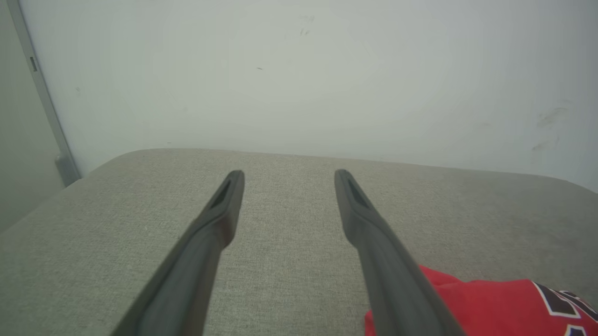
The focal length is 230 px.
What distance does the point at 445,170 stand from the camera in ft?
1.607

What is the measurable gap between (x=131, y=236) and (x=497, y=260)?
445mm

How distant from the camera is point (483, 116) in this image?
0.630m

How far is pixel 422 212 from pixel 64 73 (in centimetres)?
93.6

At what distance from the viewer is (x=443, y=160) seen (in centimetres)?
69.5

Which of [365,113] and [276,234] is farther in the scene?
[365,113]

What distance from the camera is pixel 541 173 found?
70.9cm

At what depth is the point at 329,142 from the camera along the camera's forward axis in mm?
669

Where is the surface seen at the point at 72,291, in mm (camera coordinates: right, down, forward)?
(-216, 127, 207)

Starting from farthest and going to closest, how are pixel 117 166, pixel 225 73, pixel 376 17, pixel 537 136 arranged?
pixel 537 136
pixel 225 73
pixel 376 17
pixel 117 166

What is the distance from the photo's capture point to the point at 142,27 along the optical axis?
0.548 m

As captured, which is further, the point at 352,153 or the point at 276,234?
the point at 352,153

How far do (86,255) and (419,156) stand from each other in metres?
0.759

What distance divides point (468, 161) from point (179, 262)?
0.849 metres

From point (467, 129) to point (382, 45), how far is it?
35.8 centimetres

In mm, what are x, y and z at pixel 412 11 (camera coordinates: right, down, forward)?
(270, -347, 521)

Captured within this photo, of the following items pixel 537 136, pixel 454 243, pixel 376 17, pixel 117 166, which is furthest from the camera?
pixel 537 136

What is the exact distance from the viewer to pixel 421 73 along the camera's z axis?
582mm

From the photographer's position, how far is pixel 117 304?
0.199 metres

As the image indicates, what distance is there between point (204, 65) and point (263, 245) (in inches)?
20.02

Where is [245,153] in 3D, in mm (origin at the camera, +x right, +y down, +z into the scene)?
(-113, -14, 504)

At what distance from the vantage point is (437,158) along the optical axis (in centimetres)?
69.2

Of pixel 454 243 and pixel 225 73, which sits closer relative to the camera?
pixel 454 243
